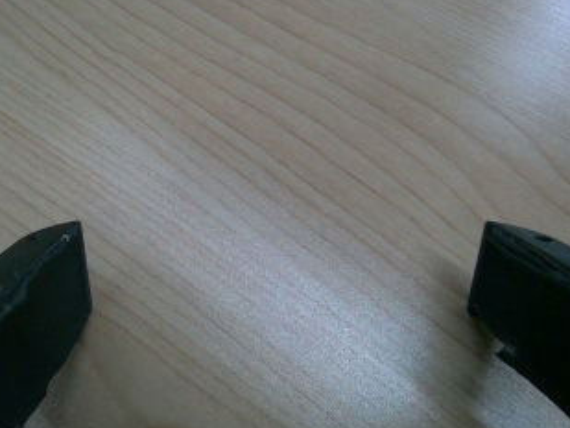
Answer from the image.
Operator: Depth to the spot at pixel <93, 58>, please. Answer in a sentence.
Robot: The z-distance from the camera to the spot at pixel <93, 58> is 0.131 meters.
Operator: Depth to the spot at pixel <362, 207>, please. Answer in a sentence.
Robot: The z-distance from the camera to the spot at pixel <362, 207> is 0.113 meters.
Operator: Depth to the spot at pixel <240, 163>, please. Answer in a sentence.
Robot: The z-distance from the camera to the spot at pixel <240, 163> is 0.116 meters.
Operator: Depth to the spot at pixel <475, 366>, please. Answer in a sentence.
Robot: The z-distance from the camera to the spot at pixel <475, 366> is 0.097 meters.
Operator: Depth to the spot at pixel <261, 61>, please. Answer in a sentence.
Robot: The z-distance from the camera to the spot at pixel <261, 61> is 0.135 meters.
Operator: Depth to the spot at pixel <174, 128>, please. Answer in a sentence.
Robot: The z-distance from the camera to the spot at pixel <174, 128> is 0.120 meters.
